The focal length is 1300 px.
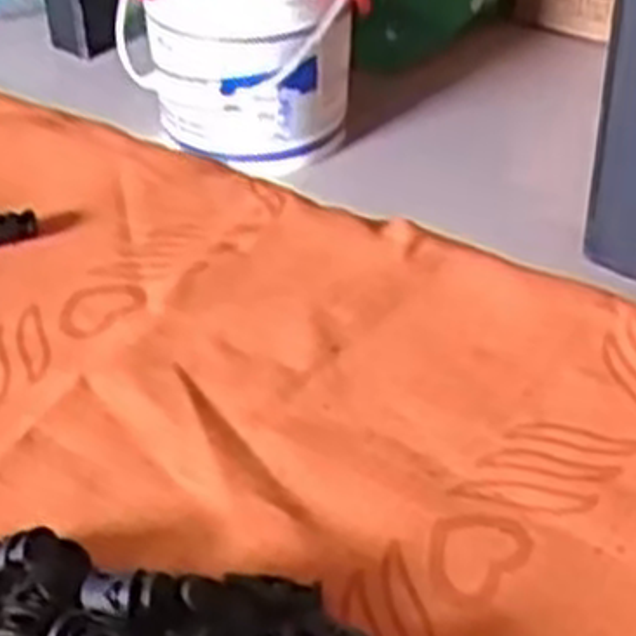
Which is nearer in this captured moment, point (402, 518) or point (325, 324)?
point (402, 518)

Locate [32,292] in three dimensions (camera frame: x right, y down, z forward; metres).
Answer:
(-0.106, -0.009, 0.488)

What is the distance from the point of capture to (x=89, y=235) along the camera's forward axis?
1.703ft

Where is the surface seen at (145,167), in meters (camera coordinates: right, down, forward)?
(-0.072, -0.063, 0.553)

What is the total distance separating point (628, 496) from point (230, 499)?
0.121m

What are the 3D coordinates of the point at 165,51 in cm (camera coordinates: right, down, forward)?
(-16.8, -29.4, 147.1)

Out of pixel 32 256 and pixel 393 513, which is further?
pixel 32 256

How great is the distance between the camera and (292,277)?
19.10 inches

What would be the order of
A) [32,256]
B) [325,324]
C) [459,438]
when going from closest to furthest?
[459,438] → [325,324] → [32,256]

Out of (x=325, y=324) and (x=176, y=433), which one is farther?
(x=325, y=324)

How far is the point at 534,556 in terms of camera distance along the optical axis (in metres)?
0.370

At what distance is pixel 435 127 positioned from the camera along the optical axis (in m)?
1.674

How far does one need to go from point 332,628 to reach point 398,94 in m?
1.365

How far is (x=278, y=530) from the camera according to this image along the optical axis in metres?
0.376

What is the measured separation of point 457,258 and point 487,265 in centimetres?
1.1

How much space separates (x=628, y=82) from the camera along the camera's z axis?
1.311 metres

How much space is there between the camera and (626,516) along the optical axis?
382 mm

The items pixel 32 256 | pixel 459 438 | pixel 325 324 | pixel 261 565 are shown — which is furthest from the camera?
pixel 32 256

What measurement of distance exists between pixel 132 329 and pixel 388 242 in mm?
105

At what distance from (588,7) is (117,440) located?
1.526 m

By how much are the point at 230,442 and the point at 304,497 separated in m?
0.036

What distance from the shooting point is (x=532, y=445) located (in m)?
0.410

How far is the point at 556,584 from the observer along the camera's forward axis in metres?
0.361
